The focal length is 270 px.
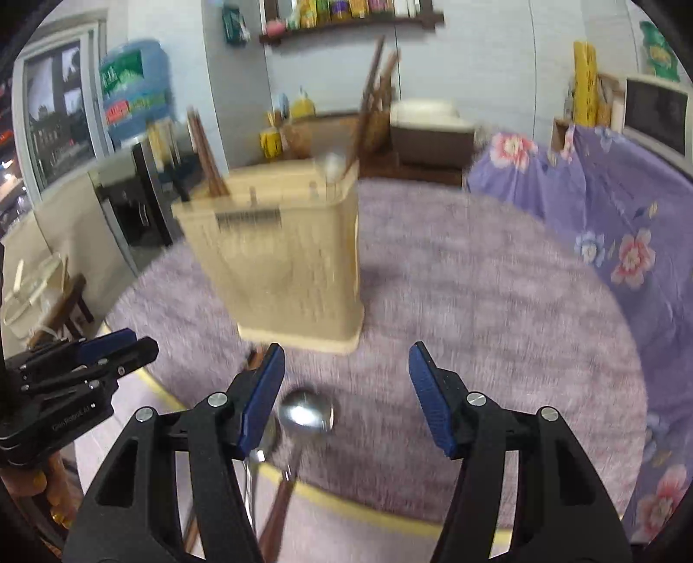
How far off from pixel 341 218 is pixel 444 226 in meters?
0.294

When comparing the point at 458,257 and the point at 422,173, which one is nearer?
the point at 458,257

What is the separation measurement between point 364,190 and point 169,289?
1.391ft

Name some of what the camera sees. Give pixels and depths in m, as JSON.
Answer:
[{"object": "metal spoon", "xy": [308, 413], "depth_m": 0.183}, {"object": "beige slotted utensil holder", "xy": [286, 259], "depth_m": 0.182}]

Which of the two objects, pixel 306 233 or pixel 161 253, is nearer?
pixel 306 233

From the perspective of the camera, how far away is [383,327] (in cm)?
26.5

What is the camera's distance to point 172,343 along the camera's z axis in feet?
0.877

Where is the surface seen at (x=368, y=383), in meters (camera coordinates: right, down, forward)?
(0.018, 0.090, 0.218)

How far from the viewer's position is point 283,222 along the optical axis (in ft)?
0.528

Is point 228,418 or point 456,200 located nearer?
point 228,418

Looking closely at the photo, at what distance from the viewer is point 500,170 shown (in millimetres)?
566

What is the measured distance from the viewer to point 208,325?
28.7 cm

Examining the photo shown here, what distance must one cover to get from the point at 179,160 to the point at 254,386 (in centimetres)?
91.3

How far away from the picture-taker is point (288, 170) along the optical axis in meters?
0.211

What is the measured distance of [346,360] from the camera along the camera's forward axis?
0.239 meters

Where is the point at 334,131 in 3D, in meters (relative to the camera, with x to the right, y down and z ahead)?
(-0.038, -0.420, 0.673)

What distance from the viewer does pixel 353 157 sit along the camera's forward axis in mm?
180

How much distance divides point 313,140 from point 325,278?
663mm
